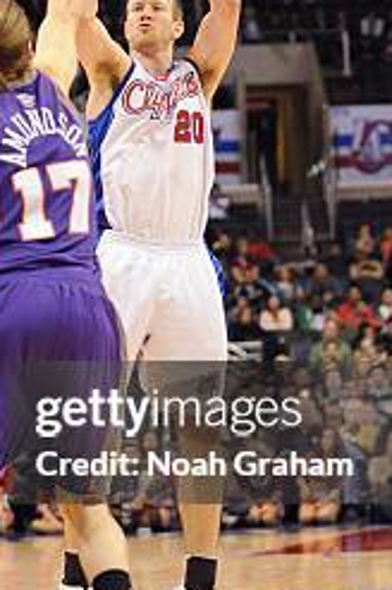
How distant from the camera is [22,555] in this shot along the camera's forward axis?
17.2m

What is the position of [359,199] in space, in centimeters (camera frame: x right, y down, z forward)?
(239, -140, 3357)

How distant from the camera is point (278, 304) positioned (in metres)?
24.8

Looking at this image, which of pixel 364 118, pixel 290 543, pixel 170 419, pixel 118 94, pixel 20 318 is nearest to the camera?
pixel 20 318

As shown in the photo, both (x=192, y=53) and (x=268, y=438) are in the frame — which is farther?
(x=268, y=438)

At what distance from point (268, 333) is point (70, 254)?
53.0 ft

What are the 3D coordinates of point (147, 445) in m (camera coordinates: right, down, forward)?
(-0.33, 1.02, 15.62)

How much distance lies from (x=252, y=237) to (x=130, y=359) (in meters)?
22.5

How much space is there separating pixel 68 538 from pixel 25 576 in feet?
25.4

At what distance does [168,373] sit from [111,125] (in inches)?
38.1

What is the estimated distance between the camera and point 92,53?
26.2 ft

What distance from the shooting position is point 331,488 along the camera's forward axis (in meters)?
19.3

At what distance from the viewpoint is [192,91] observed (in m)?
8.11

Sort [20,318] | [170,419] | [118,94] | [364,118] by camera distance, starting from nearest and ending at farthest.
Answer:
[20,318], [118,94], [170,419], [364,118]

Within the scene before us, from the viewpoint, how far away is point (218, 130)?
33921mm

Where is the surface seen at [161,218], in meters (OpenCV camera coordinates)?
(-0.12, -0.27, 8.19)

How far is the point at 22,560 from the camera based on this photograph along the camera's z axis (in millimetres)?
16653

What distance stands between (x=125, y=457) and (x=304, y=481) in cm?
350

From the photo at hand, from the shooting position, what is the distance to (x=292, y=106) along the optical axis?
36.2 m

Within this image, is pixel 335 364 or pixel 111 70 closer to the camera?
pixel 111 70

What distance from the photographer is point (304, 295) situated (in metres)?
25.9

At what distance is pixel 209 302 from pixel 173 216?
34 centimetres

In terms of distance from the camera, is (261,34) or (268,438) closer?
(268,438)
